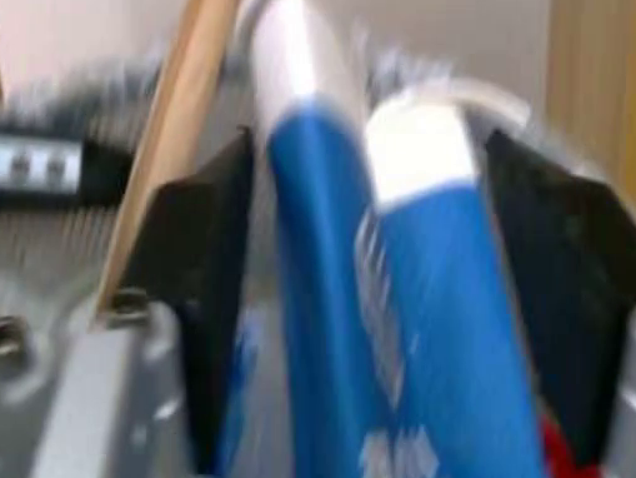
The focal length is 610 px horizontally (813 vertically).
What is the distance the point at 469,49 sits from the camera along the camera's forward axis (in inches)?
31.52

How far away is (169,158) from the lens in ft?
0.486

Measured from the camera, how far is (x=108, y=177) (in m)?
0.185

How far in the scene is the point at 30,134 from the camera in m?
0.172

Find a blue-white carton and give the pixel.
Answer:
[406, 335]

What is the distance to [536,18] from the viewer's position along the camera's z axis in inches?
30.11

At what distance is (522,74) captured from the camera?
0.794 meters
